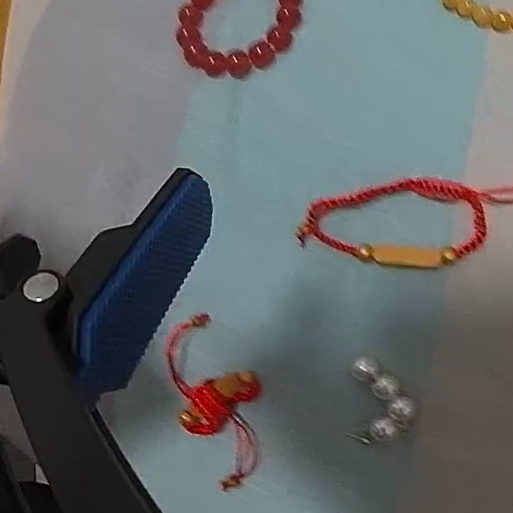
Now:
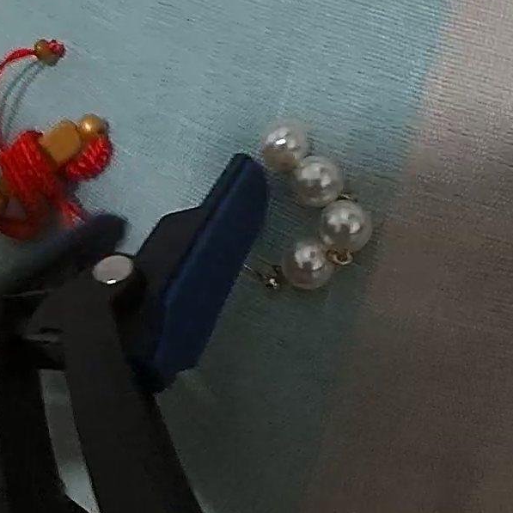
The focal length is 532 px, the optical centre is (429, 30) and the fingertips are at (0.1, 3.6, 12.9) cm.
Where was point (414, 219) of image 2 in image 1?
[439, 401]
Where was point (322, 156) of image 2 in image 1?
[388, 375]
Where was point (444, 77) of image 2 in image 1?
[446, 329]
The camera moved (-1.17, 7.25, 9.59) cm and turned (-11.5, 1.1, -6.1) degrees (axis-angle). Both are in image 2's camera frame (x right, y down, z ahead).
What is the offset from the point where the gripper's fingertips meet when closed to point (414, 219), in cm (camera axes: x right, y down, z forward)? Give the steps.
Match in image 1: (439, 401)
Lens distortion: too large to triangulate
Depth by eye ≈ 11.0 cm
Right of the camera ≈ -0.3 cm
Down from the camera ≈ 4.1 cm
Offset = (right, down, depth) − fingertips = (-0.3, 4.1, 11.0) − (0.1, 3.6, 12.9) = (-0.4, 0.5, -1.9) cm
Would closing now pinch that exact spot? yes
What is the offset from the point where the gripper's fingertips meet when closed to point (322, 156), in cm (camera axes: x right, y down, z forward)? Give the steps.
Match in image 1: (388, 375)
Lens distortion: too large to triangulate
Depth by eye ≈ 11.5 cm
Right of the camera = (x − centre x) × depth / focal length = (322 − 429) × 11.5 / 532 = -2.3 cm
Down from the camera = (y − centre y) × depth / focal length = (156 − 30) × 11.5 / 532 = 2.7 cm
Offset = (right, down, depth) − fingertips = (-2.3, 2.7, 11.5) − (0.1, 3.6, 12.9) = (-2.4, -0.9, -1.4) cm
Would closing now pinch that exact spot? maybe
